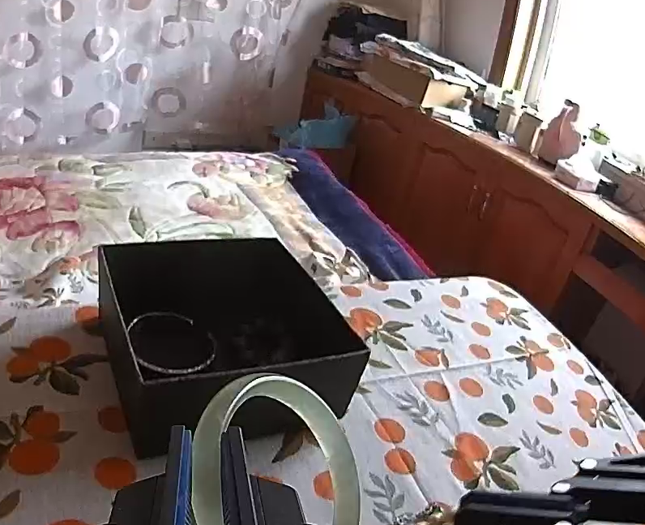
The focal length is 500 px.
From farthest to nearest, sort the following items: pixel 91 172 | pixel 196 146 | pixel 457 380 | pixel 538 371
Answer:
pixel 196 146, pixel 91 172, pixel 538 371, pixel 457 380

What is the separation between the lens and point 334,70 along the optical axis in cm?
222.0

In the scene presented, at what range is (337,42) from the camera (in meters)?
2.192

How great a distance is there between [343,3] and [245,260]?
2206 mm

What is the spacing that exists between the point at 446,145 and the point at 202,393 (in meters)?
1.622

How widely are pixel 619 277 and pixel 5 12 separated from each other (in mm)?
2215

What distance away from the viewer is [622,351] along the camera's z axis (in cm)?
150.4

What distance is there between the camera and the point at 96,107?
185.5cm

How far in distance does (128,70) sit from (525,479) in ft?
6.698

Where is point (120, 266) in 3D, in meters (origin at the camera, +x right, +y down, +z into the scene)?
(-0.128, 0.001, 0.300)

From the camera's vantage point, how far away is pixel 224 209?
3.769 feet

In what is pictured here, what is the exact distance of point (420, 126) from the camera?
5.852 ft

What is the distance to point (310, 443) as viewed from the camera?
0.275 meters

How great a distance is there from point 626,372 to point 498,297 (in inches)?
53.67

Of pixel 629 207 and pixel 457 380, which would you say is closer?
pixel 457 380

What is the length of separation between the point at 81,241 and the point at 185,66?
1345 millimetres

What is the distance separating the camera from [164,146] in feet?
6.860

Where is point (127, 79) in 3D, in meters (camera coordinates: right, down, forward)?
(-0.769, -0.786, 1.870)

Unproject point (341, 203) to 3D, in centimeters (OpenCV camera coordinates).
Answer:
(5.4, -15.9, 134.4)

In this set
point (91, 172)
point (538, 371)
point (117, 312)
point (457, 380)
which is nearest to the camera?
point (117, 312)

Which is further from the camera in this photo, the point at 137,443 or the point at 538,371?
the point at 538,371

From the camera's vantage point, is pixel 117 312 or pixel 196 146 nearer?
pixel 117 312

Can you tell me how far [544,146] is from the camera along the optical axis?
1.616 meters
